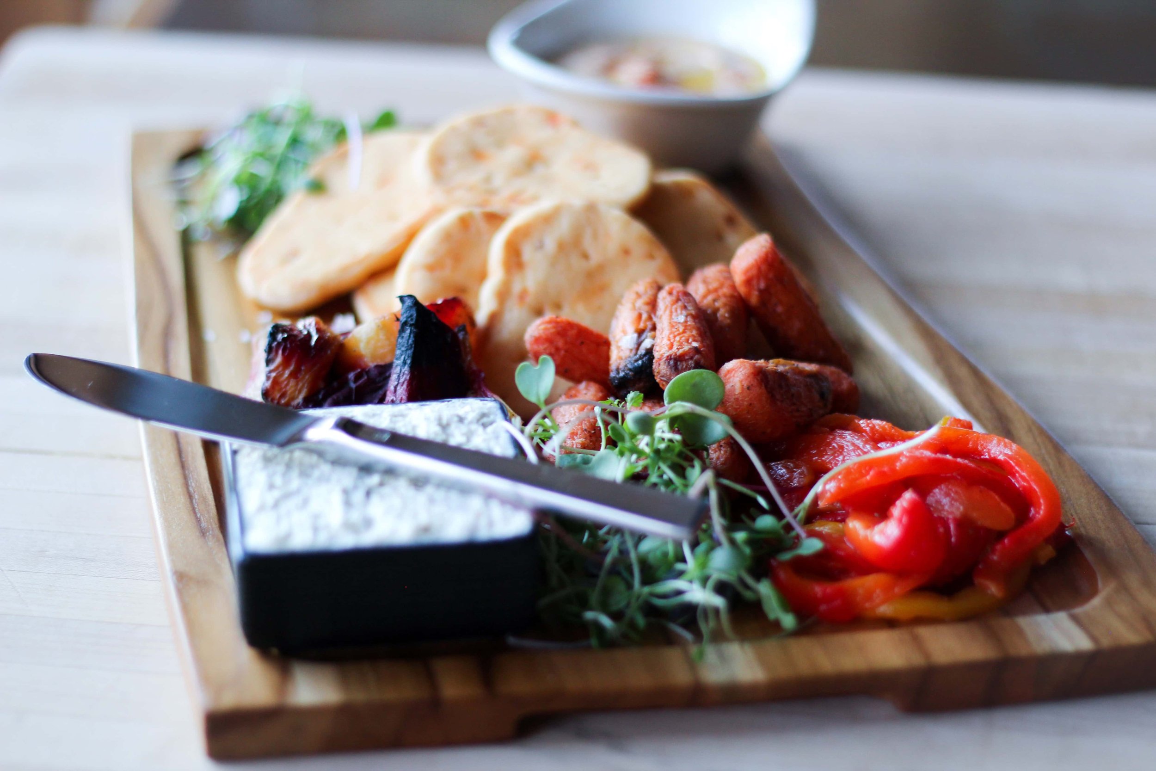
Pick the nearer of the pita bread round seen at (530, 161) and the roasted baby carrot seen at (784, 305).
the roasted baby carrot
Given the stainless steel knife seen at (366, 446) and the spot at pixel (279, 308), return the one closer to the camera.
the stainless steel knife seen at (366, 446)
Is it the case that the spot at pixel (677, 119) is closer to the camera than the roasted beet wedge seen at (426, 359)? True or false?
false
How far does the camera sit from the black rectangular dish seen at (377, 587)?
37.0 cm
